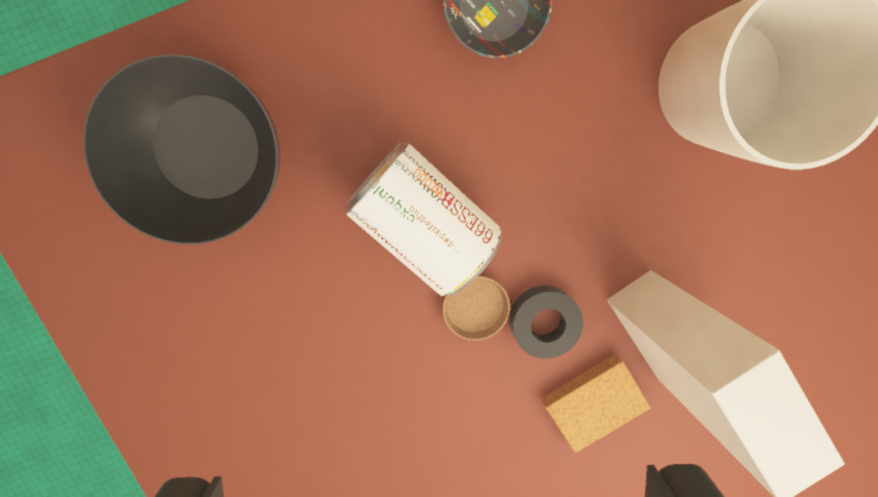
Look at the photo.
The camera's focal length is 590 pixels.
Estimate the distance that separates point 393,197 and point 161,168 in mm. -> 201 mm
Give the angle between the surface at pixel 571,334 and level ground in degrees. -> 1 degree
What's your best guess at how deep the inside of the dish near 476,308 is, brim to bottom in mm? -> 10 mm
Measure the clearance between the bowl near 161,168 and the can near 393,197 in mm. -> 54 mm
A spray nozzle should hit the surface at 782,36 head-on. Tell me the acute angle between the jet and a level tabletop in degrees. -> 6 degrees
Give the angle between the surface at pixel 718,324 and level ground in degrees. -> 90 degrees
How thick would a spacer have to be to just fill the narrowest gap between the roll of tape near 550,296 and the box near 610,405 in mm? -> 37 mm
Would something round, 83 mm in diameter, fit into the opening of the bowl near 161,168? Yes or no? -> Yes
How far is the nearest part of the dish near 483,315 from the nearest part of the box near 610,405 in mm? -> 86 mm
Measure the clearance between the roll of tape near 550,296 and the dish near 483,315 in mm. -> 4 mm
